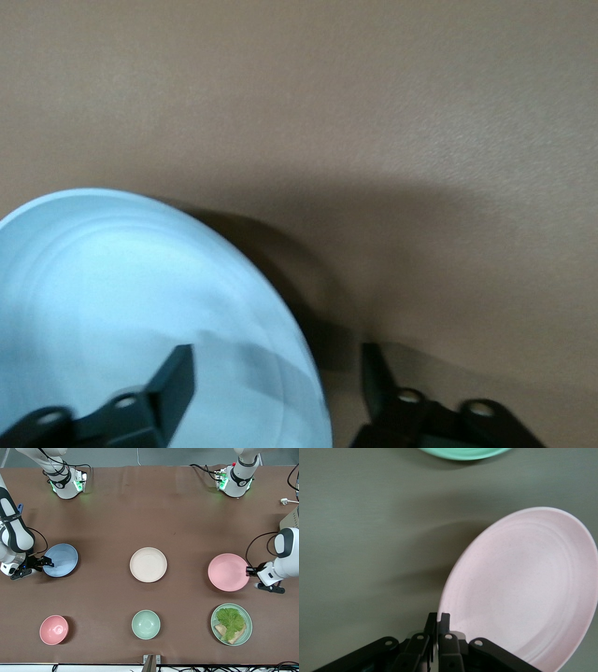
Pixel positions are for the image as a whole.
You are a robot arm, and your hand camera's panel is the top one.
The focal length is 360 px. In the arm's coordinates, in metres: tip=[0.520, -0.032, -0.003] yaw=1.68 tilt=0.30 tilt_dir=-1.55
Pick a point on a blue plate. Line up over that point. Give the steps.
Blue plate: pixel (121, 299)
Going straight down, the gripper lands at: (277, 357)
Offset right in the picture ~ -0.084 m
Offset up in the picture ~ 0.021 m
Picture right, in the arm's axes = (cos(yaw), sin(yaw)) = (cos(1.68), sin(1.68)) = (-0.109, 0.994)
Picture up, in the arm's axes = (-sin(yaw), cos(yaw)) = (-0.994, -0.109)
Move = offset right * picture right + offset up * picture up = -0.084 * (-0.109, 0.994) + 0.021 * (-0.994, -0.109) = (-0.012, -0.086) m
Goal = tip + move = (0.520, -0.032) + (-0.012, -0.086) = (0.508, -0.118) m
Length of the move = sqrt((-0.012)**2 + (-0.086)**2) = 0.087 m
Lined up already (within 0.02 m)? 0.087 >= 0.02, so no
